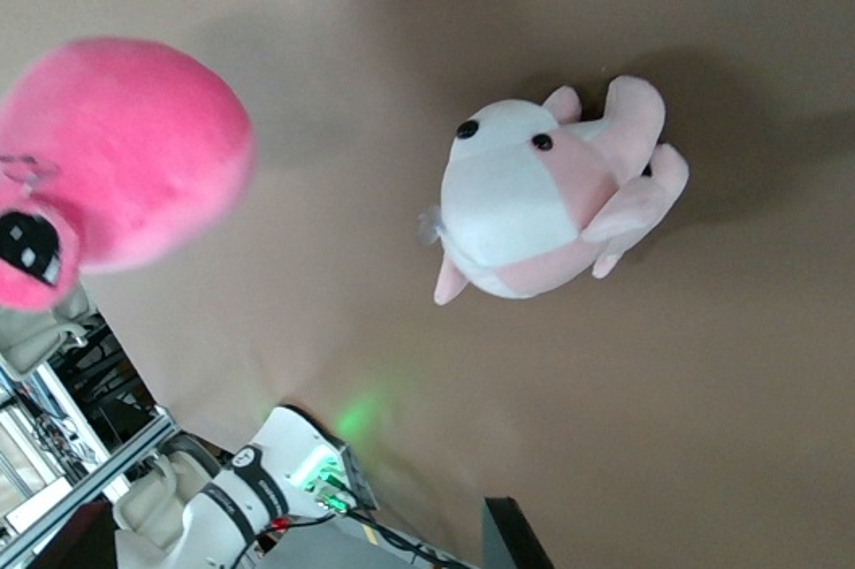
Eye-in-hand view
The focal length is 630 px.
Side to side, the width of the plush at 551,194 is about 4.0 in.
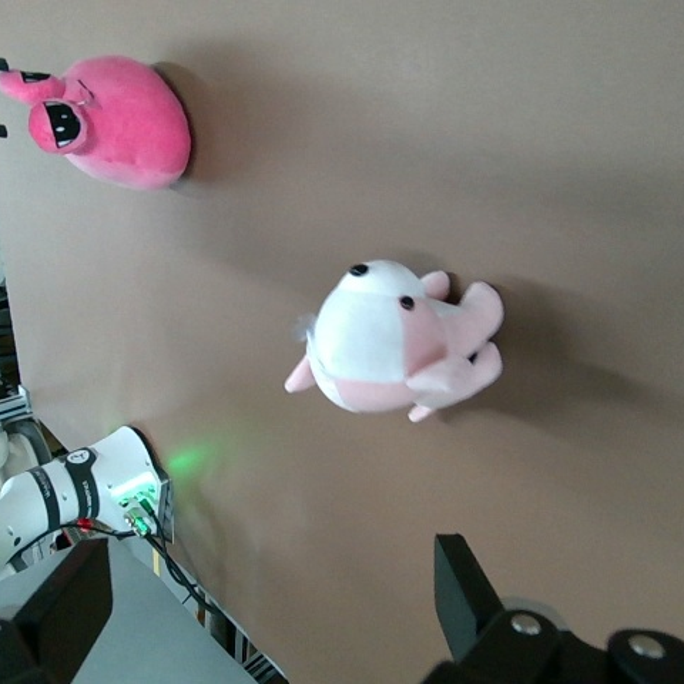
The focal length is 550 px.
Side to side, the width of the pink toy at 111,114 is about 7.2 in.
